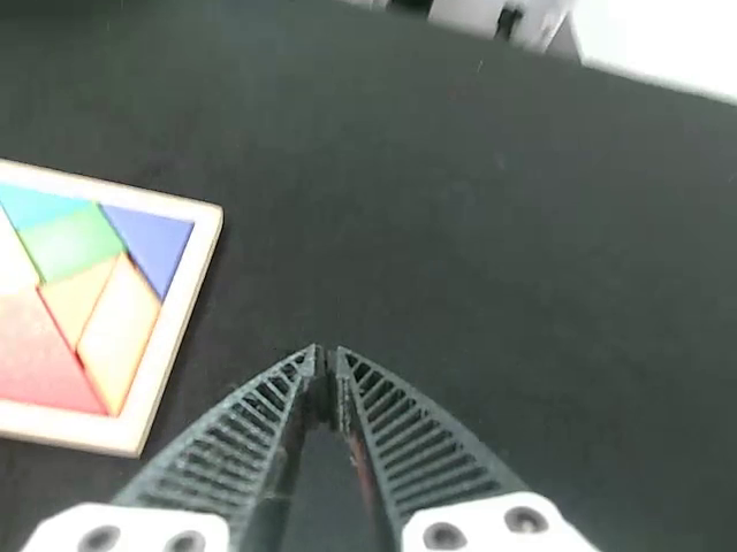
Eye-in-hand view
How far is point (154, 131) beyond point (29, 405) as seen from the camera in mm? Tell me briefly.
That's about 78 mm.
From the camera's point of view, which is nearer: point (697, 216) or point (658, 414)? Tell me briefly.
That's point (658, 414).
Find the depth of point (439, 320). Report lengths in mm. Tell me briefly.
Around 238 mm.
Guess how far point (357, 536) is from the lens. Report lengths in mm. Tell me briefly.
Looks like 190 mm.
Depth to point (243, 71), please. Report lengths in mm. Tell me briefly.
302 mm from the camera.
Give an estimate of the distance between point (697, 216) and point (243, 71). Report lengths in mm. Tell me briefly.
Close to 274 mm.
